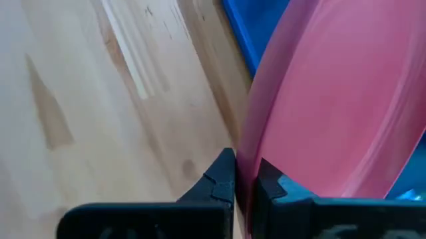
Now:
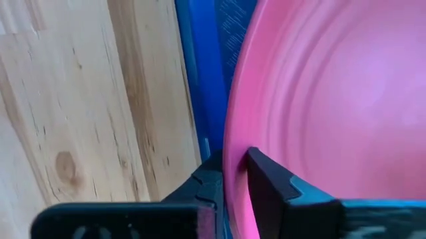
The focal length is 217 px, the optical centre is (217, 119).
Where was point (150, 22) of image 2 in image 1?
[226, 72]
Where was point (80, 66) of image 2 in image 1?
[192, 105]
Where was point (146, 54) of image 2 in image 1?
[227, 88]
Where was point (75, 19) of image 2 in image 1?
[186, 80]
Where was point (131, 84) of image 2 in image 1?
[222, 107]
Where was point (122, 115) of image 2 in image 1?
[219, 126]
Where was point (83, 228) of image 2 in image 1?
on the gripper
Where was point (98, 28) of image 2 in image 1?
[199, 82]
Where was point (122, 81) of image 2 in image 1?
[217, 106]
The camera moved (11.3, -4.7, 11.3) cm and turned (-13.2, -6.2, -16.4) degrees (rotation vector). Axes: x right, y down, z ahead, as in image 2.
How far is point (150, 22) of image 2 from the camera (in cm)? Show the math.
Same point in image 1: (226, 72)
Lens distortion: small
Corrected for the turn = (226, 72) rotated by (13.2, 6.2, 16.4) degrees = (273, 24)
Disparity in x = 273 - 150 = 123 px
Pixels from centre = 273 - 217 = 56 px
Depth = (focal length * move right - pixels from centre * move ahead) / disparity = (217 * 11.3 - 56 * 11.3) / 123 = (2452.1 - 632.8) / 123 = 1819.3 / 123 = 14.8 cm
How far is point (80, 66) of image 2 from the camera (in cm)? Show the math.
Same point in image 1: (192, 105)
Lens distortion: small
Corrected for the turn = (192, 105) rotated by (13.2, 6.2, 16.4) degrees = (227, 51)
Disparity in x = 227 - 80 = 147 px
Pixels from centre = 227 - 217 = 10 px
Depth = (focal length * move right - pixels from centre * move ahead) / disparity = (217 * 11.3 - 10 * 11.3) / 147 = (2452.1 - 113) / 147 = 2339.1 / 147 = 15.9 cm
